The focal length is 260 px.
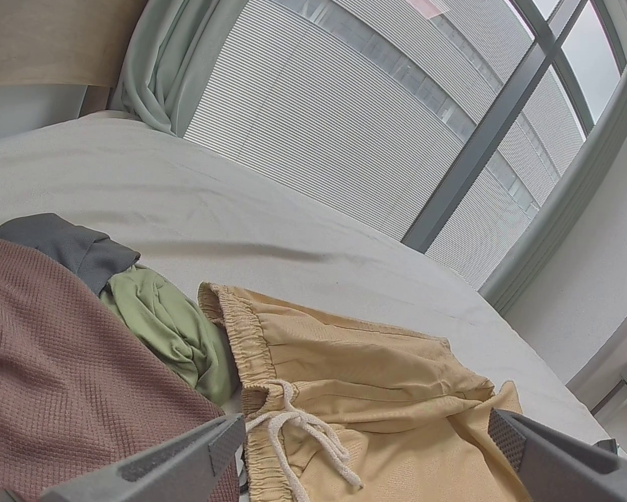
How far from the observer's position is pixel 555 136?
1.22m

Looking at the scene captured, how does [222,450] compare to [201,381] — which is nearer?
[222,450]

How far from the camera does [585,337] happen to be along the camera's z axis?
1125mm

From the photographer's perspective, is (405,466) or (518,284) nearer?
(405,466)

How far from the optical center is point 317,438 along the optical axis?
6.47 inches

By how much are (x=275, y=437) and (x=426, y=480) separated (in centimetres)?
17.2

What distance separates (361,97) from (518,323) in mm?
1968

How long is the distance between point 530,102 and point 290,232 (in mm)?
1637

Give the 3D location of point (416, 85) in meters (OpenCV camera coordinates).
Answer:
(0.459, -0.814, 1.094)

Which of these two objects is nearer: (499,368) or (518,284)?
(499,368)

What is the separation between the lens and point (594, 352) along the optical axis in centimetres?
103.5

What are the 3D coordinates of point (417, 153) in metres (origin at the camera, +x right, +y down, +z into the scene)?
(0.525, -0.524, 1.268)

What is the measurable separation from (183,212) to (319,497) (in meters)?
0.44

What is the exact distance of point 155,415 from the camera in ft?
0.42

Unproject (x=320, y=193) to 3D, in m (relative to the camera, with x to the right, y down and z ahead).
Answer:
(0.031, -0.279, 1.267)

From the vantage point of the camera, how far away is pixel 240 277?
0.36m

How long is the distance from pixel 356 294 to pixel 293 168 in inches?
33.25

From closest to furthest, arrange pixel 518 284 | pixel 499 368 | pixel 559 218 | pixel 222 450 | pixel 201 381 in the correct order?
pixel 222 450 < pixel 201 381 < pixel 499 368 < pixel 559 218 < pixel 518 284

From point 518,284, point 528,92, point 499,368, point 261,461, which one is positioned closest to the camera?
point 261,461

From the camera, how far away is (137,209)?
369mm

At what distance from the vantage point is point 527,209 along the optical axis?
4.762ft

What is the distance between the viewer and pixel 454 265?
154.0 centimetres

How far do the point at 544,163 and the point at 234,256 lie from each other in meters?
1.98
